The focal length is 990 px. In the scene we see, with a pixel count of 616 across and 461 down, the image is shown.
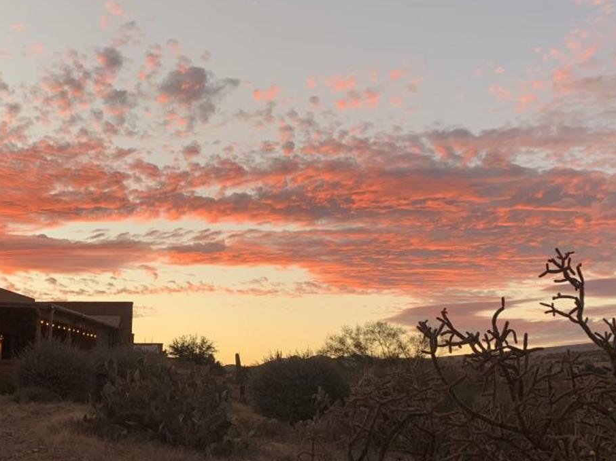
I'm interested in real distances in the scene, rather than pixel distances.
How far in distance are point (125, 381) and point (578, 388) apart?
12744 millimetres

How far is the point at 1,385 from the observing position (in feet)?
92.0

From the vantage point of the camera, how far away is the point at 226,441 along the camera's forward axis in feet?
62.6

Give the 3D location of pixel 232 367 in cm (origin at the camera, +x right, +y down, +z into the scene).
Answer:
(-373, 682, 4863)

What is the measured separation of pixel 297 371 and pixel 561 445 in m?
20.3

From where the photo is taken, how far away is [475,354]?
883 cm

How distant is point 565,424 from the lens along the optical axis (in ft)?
35.4

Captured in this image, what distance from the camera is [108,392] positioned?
778 inches

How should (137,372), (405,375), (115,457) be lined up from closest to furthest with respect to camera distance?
(405,375) < (115,457) < (137,372)

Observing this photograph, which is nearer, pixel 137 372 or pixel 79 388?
pixel 137 372

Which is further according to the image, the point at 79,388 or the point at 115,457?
the point at 79,388

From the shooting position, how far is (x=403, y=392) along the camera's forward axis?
476 inches

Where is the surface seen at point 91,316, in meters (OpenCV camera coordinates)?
(-9.31, 3.73, 41.66)

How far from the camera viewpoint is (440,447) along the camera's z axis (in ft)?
53.0

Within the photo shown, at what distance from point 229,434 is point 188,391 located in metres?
1.19

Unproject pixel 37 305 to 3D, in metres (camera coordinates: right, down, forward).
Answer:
(-9.04, 2.51, 32.15)

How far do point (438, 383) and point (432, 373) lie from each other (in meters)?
6.60

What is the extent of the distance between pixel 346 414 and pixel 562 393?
5384mm

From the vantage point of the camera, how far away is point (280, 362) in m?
30.1

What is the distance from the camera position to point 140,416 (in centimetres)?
1941

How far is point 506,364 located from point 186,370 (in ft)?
46.7

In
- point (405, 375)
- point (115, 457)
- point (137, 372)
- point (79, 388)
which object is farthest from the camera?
point (79, 388)
